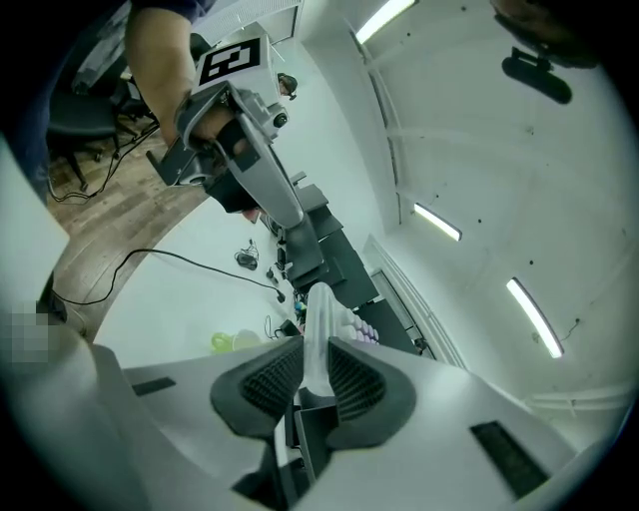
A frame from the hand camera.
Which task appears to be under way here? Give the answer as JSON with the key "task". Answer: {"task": "Using hand-held grippers to handle objects at a white table"}
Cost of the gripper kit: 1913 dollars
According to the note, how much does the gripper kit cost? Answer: 1913 dollars
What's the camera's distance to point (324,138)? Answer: 2.5 m
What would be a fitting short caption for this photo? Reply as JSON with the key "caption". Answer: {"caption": "Fisheye view from a gripper holding a pale object above a white table in an office"}
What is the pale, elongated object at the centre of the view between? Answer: The two black gripper fingers
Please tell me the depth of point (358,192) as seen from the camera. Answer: 3.4 m
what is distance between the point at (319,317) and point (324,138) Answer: 3.4 m
